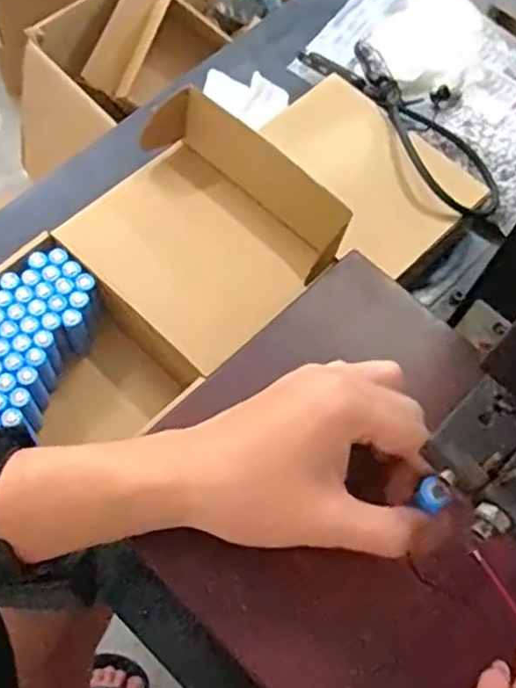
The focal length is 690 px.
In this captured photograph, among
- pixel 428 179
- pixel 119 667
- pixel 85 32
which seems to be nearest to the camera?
pixel 428 179

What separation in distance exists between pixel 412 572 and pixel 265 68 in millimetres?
519

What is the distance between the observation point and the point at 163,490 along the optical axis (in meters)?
0.298

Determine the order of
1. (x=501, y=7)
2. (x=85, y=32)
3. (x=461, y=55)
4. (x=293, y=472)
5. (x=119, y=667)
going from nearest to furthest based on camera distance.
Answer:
(x=293, y=472) → (x=461, y=55) → (x=501, y=7) → (x=119, y=667) → (x=85, y=32)

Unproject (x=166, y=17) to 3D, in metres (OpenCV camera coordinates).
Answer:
(-0.135, -0.478, 1.044)

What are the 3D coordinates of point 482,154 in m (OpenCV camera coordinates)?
(0.185, -0.156, 0.593)

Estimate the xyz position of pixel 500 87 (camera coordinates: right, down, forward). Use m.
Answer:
(0.206, -0.217, 0.614)

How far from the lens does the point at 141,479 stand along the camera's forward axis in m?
0.301

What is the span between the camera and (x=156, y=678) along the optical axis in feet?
3.619

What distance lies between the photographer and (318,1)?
709mm

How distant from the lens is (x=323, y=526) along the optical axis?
30.6 cm

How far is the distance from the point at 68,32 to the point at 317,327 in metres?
0.872

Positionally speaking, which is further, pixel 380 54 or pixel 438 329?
pixel 380 54

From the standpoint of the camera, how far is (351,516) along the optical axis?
305mm

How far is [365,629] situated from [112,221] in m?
0.354

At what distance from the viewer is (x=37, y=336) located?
470 mm

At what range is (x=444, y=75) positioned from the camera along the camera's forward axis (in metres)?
0.623

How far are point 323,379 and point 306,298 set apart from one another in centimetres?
10.6

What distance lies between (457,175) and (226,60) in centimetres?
26.6

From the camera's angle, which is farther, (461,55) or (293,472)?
(461,55)

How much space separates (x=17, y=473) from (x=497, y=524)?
0.677ft

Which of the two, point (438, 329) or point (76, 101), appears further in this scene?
point (76, 101)

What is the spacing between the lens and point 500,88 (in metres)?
0.614
